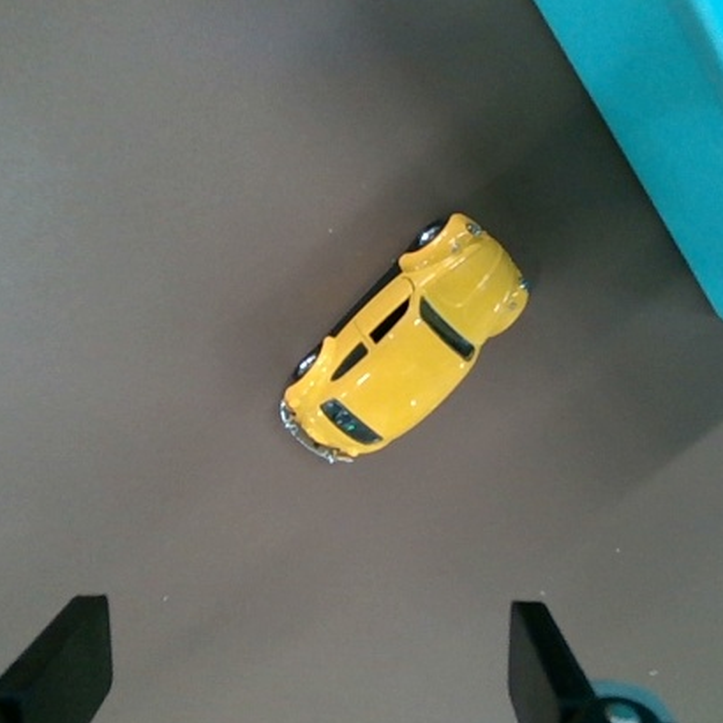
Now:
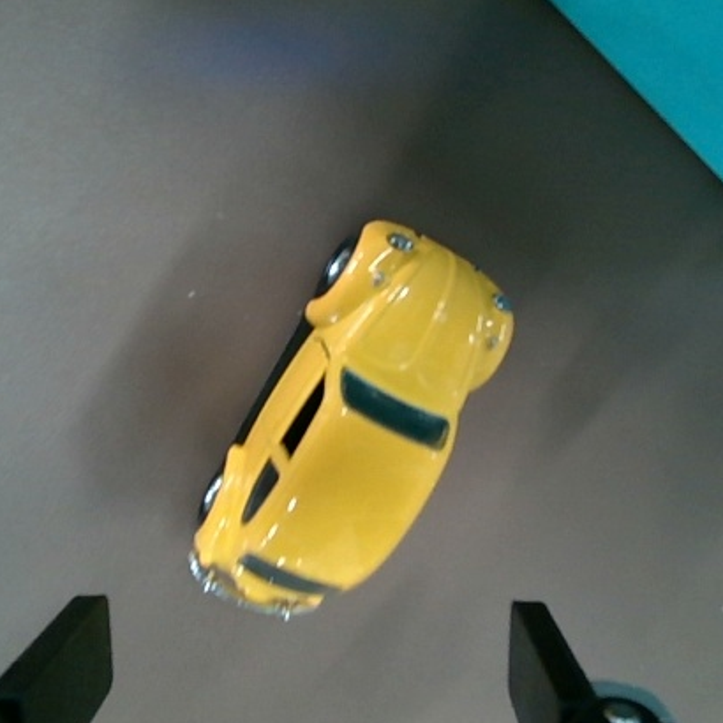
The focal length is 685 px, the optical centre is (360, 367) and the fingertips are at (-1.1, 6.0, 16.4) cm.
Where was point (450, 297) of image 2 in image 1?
[493, 273]
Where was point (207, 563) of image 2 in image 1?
[294, 407]
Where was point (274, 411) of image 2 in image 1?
[365, 317]
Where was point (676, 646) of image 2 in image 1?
[580, 571]
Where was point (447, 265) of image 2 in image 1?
[496, 252]
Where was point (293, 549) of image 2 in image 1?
[363, 403]
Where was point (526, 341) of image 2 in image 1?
[529, 318]
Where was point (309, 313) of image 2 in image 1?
[401, 261]
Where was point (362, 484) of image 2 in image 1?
[418, 370]
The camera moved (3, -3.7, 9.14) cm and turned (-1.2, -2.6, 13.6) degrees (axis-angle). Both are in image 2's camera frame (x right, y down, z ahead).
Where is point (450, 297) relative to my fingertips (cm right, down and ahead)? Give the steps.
In image 1: (493, 273)
Lens distortion: small
With the camera's turn undone = (493, 273) rotated by (1.2, 2.6, -13.6) degrees = (498, 225)
Disparity in y = 225 - 297 = -72 px
Pixels from centre = 225 - 367 = -142 px
Depth = (focal length * move down - pixels from centre * move ahead) / disparity = (685 * (-3.7) - (-142) * 9.14) / (-72) = (-2534.5 - (-1297.88)) / (-72) = -1236.62 / (-72) = 17.2 cm
Right of the camera = (x - centre x) * depth / focal length = (450 - 360) * 17.2 / 685 = 2.3 cm
Down from the camera = (y - centre y) * depth / focal length = (297 - 367) * 17.2 / 685 = -1.8 cm
From the fingertips = (right, down, depth) - fingertips = (2.3, -1.8, 17.2) - (-1.1, 6.0, 16.4) = (3.4, -7.8, 0.8) cm
Would the fingertips close on that exact spot? no
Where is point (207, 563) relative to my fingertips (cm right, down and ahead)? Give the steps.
In image 1: (294, 407)
Lens distortion: small
With the camera's turn undone = (294, 407) rotated by (1.2, 2.6, -13.6) degrees = (335, 403)
Disparity in y = 403 - 563 = -160 px
Pixels from centre = 403 - 367 = 36 px
Depth = (focal length * move down - pixels from centre * move ahead) / disparity = (685 * (-3.7) - 36 * 9.14) / (-160) = (-2534.5 - 329.04) / (-160) = -2863.54 / (-160) = 17.9 cm
Right of the camera = (x - centre x) * depth / focal length = (207 - 360) * 17.9 / 685 = -4.0 cm
Down from the camera = (y - centre y) * depth / focal length = (563 - 367) * 17.9 / 685 = 5.1 cm
From the fingertips = (right, down, depth) - fingertips = (-4.0, 5.1, 17.9) - (-1.1, 6.0, 16.4) = (-2.9, -0.9, 1.5) cm
Would the fingertips close on that exact spot? no
